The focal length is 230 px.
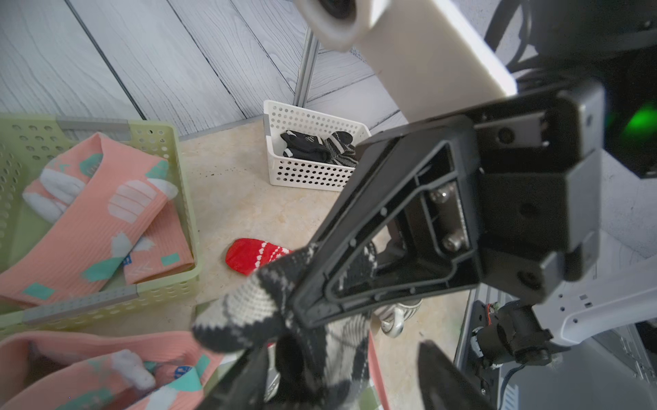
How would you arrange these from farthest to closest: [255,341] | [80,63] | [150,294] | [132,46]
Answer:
[132,46]
[80,63]
[150,294]
[255,341]

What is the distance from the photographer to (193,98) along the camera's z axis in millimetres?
514

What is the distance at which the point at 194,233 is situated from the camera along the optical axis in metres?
0.32

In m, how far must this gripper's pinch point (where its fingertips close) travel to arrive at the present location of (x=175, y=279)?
0.25

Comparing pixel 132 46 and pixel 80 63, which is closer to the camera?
pixel 80 63

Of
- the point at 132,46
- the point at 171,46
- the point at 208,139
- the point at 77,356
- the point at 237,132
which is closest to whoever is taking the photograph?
the point at 77,356

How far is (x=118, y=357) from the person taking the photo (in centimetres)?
21.8

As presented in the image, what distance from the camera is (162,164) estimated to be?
373 millimetres

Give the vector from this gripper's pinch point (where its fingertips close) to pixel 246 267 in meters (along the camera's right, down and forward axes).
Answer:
(-0.144, 0.027, 0.274)

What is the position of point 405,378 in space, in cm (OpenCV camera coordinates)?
(11.6, 25.2, 38.3)

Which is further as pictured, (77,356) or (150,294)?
(150,294)

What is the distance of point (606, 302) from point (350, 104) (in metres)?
0.69

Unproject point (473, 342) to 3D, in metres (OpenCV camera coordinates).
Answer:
(0.273, 0.234, 0.457)

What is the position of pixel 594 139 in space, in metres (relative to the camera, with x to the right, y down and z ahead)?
(0.077, -0.022, 0.068)

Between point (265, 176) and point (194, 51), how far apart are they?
0.27 m

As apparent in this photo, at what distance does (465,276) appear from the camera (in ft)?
0.32

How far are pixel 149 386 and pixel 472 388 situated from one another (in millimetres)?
310

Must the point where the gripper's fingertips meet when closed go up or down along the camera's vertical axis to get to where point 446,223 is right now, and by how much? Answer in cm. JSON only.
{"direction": "up", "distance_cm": 4.8}

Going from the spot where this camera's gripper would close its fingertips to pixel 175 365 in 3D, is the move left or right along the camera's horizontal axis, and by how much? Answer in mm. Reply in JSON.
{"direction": "left", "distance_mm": 178}

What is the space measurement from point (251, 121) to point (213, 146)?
151 millimetres

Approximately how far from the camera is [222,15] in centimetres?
46.6

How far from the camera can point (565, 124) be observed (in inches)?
2.62

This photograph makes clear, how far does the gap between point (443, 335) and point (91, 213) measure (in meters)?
0.60

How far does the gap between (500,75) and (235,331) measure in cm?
12.1

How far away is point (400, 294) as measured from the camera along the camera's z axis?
0.305 feet

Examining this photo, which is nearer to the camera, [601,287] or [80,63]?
[601,287]

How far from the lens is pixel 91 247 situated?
29.5 centimetres
